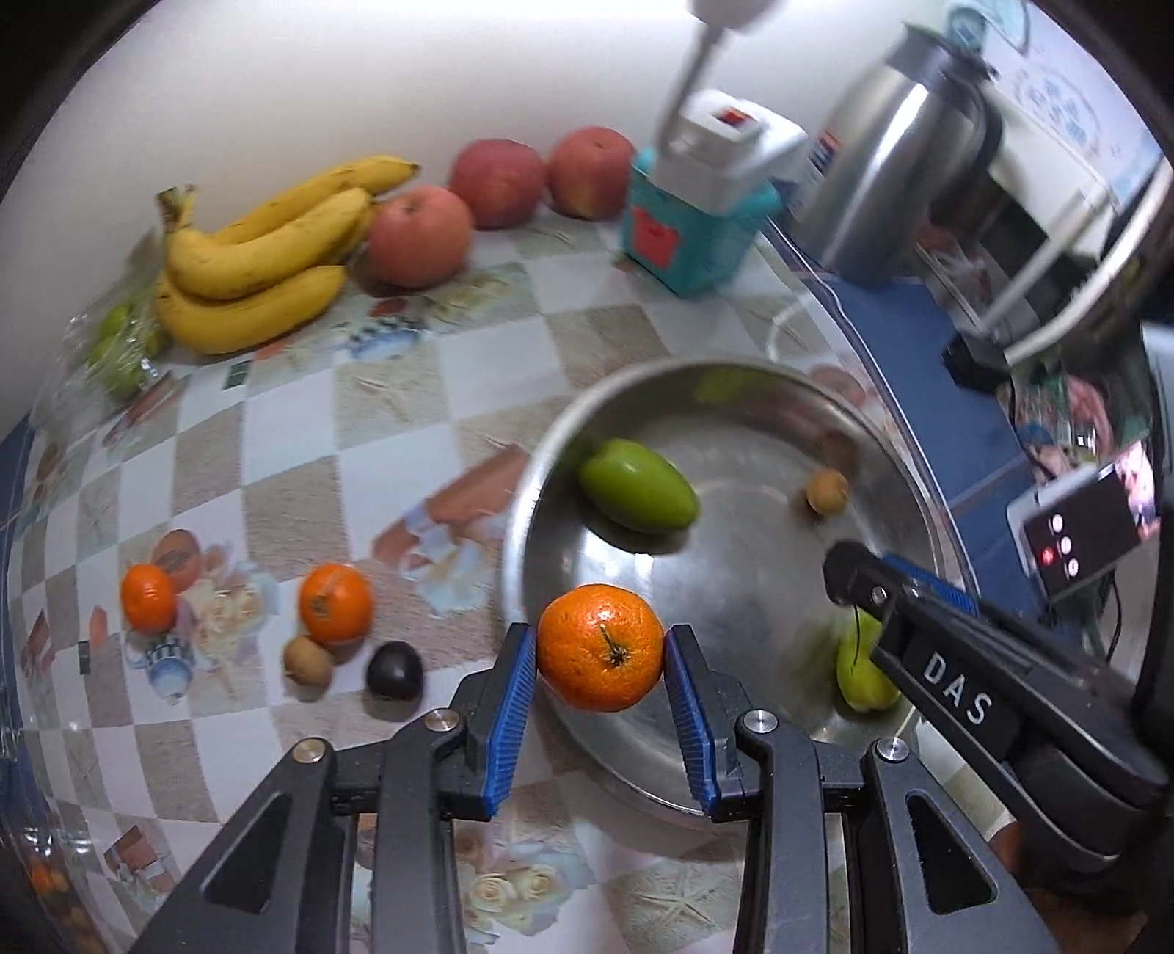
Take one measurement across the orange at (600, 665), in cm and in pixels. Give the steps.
Physical span ≈ 3.5 cm
Edge pixels: (599, 712), (602, 584)
Apparent span = √((602 - 599)² + (712 - 584)²) = 128 px
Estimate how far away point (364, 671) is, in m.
0.171
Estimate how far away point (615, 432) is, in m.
0.219
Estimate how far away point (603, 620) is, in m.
0.112
